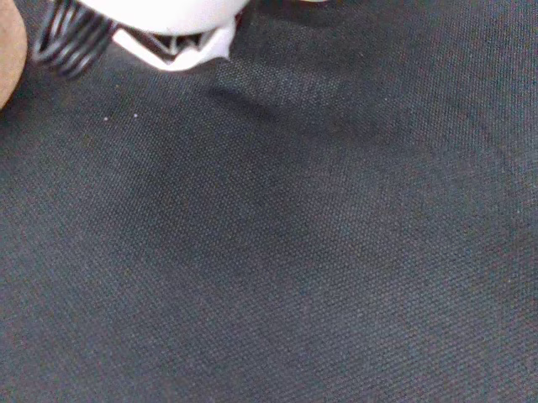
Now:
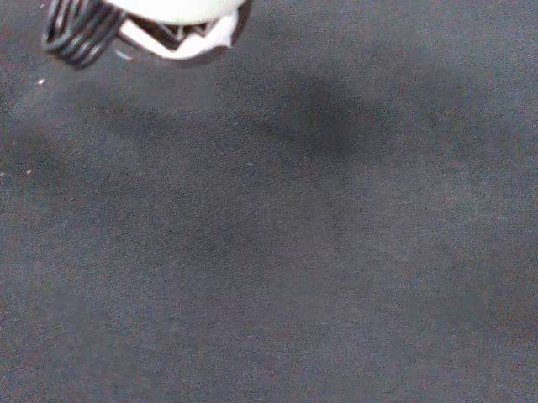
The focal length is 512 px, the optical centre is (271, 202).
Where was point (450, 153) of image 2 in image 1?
out of view
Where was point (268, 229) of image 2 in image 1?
[418, 174]
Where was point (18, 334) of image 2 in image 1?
[139, 295]
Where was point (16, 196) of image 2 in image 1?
[124, 142]
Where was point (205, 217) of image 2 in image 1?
[340, 161]
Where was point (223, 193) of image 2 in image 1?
[358, 134]
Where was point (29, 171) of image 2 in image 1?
[135, 115]
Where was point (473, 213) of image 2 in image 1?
out of view
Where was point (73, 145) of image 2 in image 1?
[182, 86]
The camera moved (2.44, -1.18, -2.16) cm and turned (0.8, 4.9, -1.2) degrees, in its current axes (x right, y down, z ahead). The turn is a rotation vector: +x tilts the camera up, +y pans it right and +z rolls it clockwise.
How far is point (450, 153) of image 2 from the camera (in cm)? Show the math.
Same point in image 1: out of view, so can't triangulate
Estimated depth ≈ 16.0 cm
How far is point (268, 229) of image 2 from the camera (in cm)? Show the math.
Same point in image 1: (418, 174)
Lens distortion: small
With the camera's turn undone = (418, 174) rotated by (-0.8, -4.9, 1.2) degrees = (372, 184)
Shift in x = 372 - 268 = 104 px
Pixels from centre = 372 - 271 = 101 px
Depth = (focal length * move right - pixels from centre * move ahead) / shift = (512 * 2.44 - 101 * (-2.16)) / 104 = (1249.28 - (-218.16)) / 104 = 1467.44 / 104 = 14.1 cm
